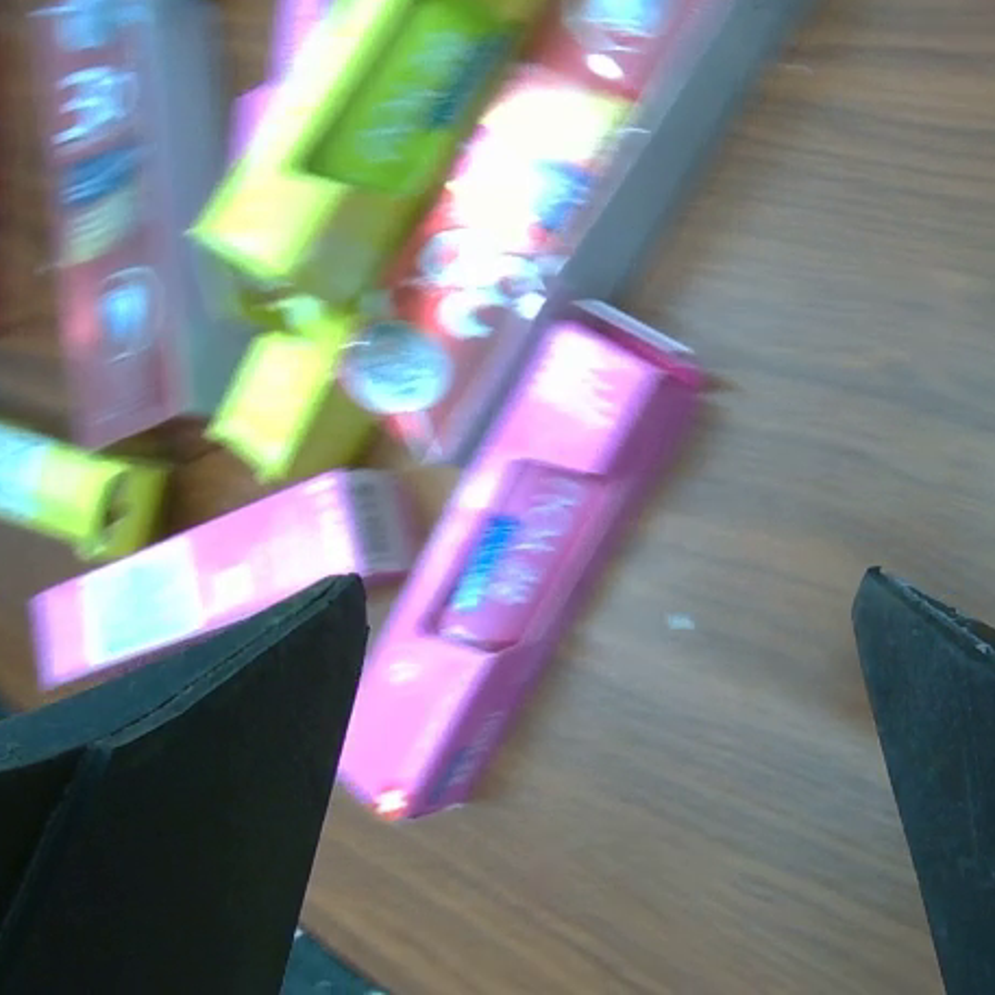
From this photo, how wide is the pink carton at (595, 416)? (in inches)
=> 2.0 in
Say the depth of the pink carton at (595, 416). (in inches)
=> 9.6 in
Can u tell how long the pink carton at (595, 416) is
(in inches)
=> 6.5 in
